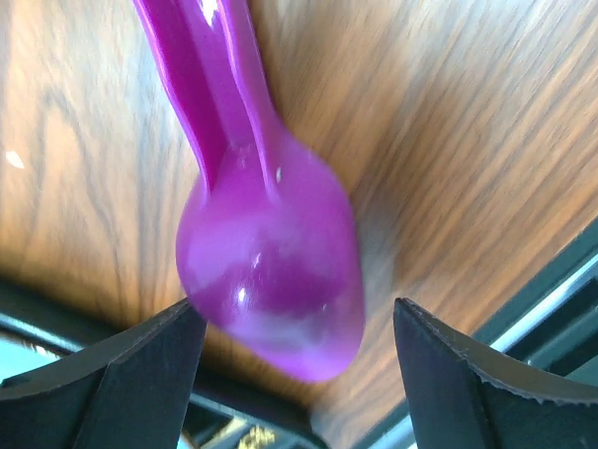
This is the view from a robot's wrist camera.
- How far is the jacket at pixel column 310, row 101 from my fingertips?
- I don't see the jacket anywhere in the frame.
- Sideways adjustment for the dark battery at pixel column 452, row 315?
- I don't see the dark battery anywhere in the frame.
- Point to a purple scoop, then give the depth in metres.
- column 265, row 267, 0.109 meters
